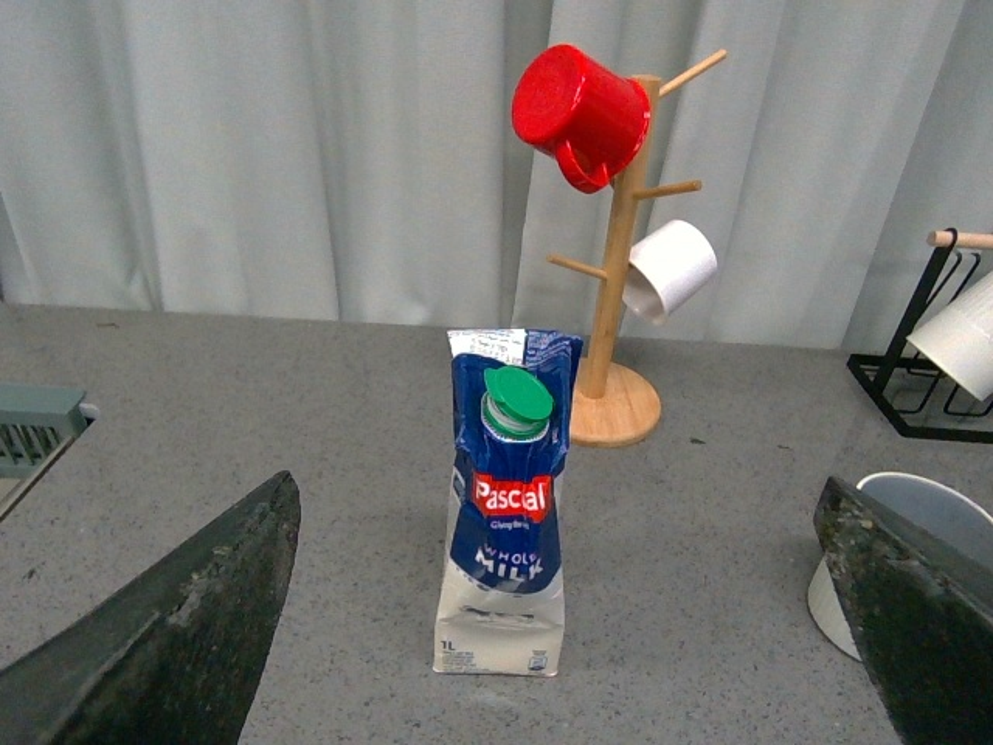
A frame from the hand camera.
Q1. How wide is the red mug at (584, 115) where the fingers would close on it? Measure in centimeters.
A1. Edge to edge, the red mug at (584, 115) spans 9.1 centimeters.

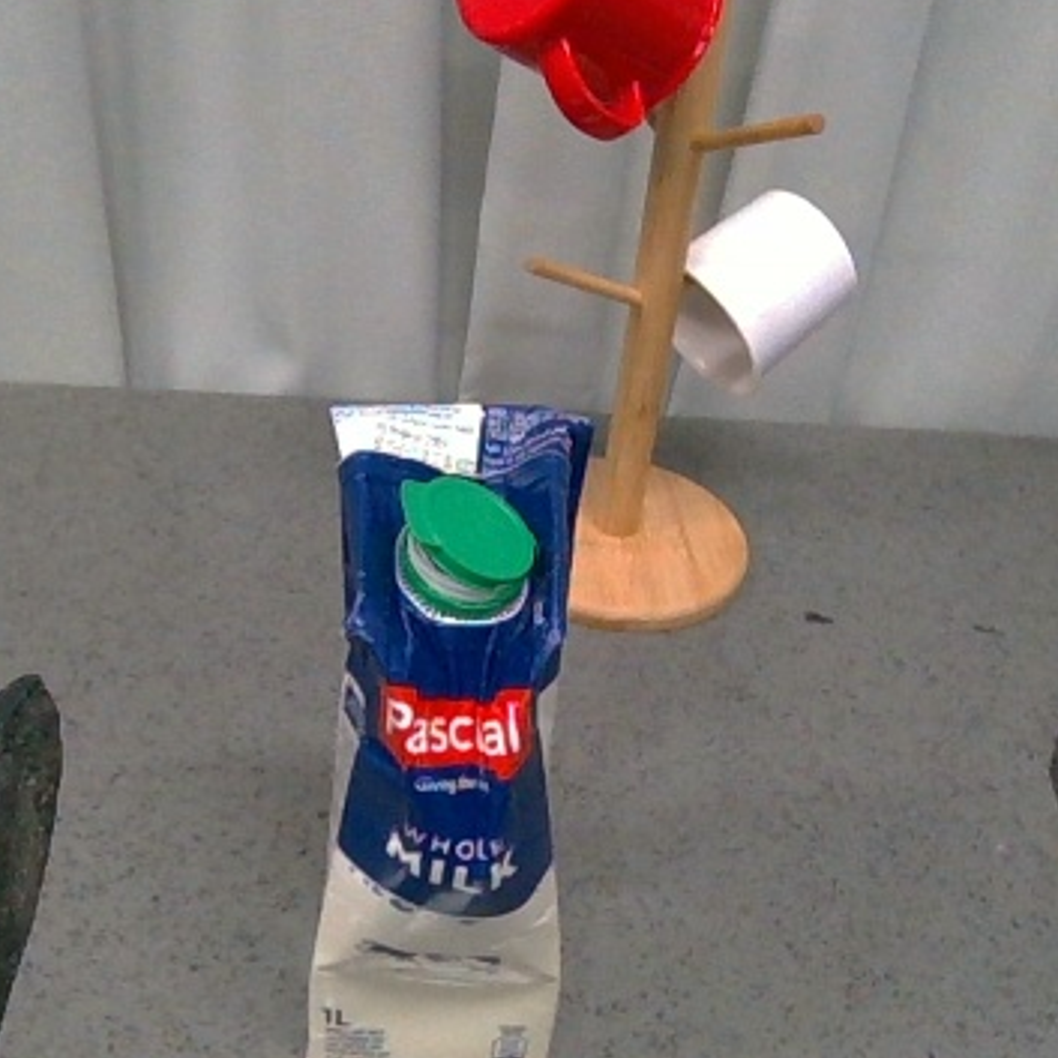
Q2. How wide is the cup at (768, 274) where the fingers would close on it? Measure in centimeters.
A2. Edge to edge, the cup at (768, 274) spans 6.1 centimeters.

